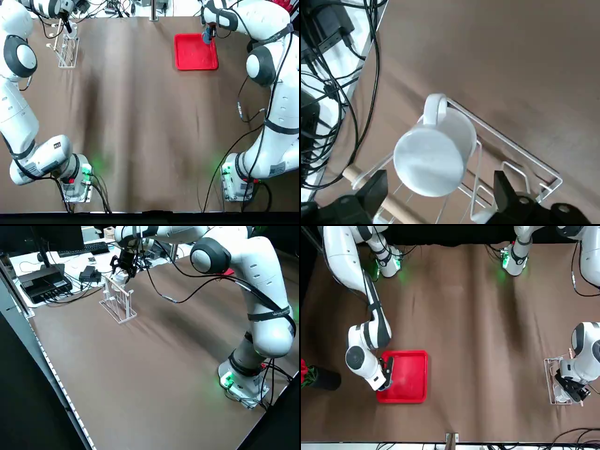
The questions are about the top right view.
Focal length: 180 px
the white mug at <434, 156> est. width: 2.3 in.
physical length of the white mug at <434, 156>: 3.8 in.
